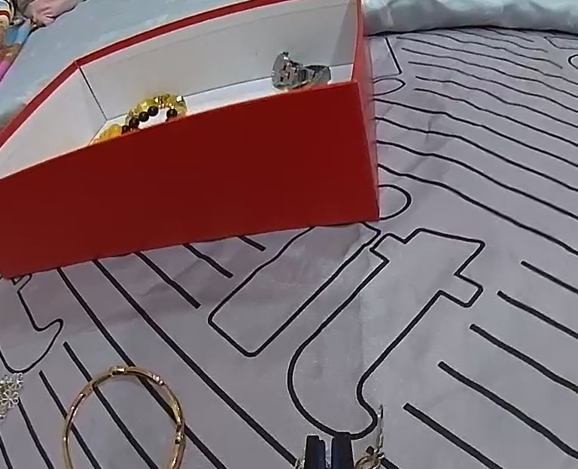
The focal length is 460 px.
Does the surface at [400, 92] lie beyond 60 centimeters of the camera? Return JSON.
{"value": false}
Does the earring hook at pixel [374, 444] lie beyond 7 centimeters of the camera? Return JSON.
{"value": true}
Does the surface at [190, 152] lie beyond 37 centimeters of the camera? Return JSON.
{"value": false}
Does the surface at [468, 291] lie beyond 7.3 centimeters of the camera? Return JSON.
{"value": true}
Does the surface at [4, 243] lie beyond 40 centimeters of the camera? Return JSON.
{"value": false}
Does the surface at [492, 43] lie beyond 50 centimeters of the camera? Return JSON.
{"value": false}
